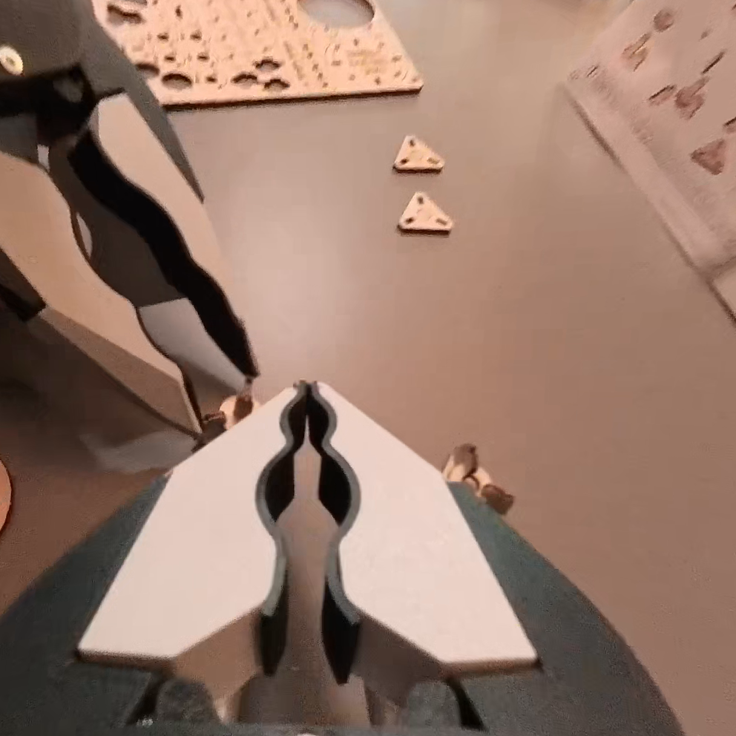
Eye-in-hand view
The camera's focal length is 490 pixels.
Tell me the distance between point (563, 373) and point (198, 627).
a: 0.218 metres
b: 0.113 metres
Answer:
a
Guess how far point (563, 373) is from the lens.
a: 0.111 metres
b: 0.165 metres
c: 0.245 metres
d: 0.365 metres
Answer:
c
Point (621, 197) vs point (707, 473): how much deeper into the scene is the first?
a: 0.095 metres
b: 0.056 metres
Answer:
a
How far does point (410, 299) lie from the point of view of this shot?
a: 0.155 metres
b: 0.248 metres
Answer:
b
